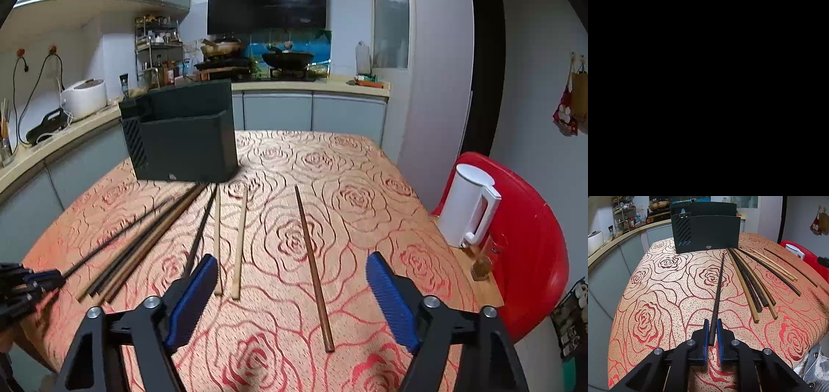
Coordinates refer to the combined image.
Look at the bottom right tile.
Tell me how far into the scene the dark chopstick at column 719, row 289 sits, measured from the camera. Use centimetres. Roughly is fine. Just the number.
18
Which lies at a shorter distance from the camera: the dark green utensil holder at column 706, row 233 or the rose-patterned tablecloth at column 652, row 303?
rose-patterned tablecloth
please estimate depth for the spot at pixel column 776, row 321
Use centimetres. Roughly is fine. Just the number.
13
between the spot at pixel column 702, row 317 and the spot at pixel column 756, row 277 which is further from camera
spot at pixel column 756, row 277
